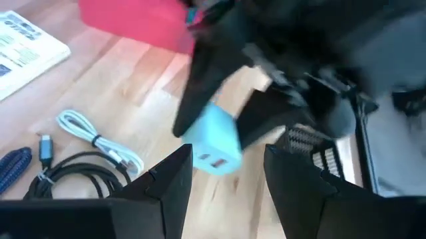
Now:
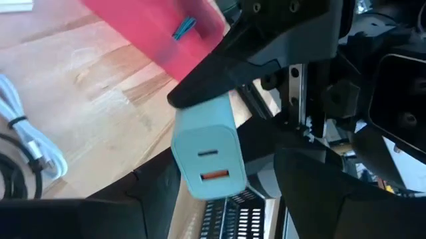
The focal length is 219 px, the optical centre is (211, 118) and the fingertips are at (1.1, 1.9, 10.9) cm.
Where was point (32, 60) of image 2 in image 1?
[87, 92]
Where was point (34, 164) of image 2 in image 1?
[119, 167]
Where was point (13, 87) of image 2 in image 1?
[84, 117]
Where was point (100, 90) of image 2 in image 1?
[144, 95]
